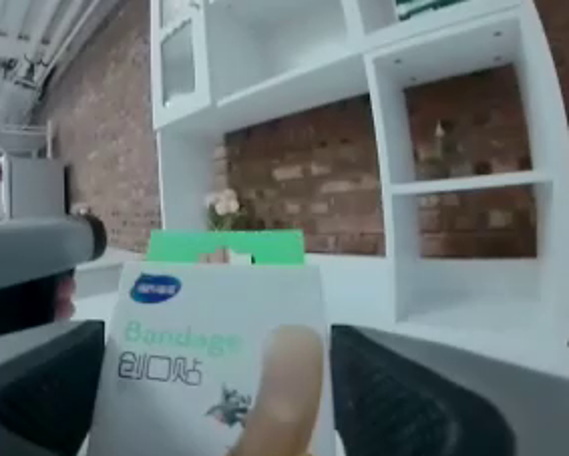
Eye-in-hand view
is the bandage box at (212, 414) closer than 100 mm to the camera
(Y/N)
Y
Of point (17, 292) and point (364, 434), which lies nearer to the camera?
point (364, 434)
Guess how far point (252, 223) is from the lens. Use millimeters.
~1196 mm
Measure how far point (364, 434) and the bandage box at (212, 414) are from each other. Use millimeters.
~41 mm
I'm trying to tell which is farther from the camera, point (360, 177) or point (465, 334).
point (360, 177)
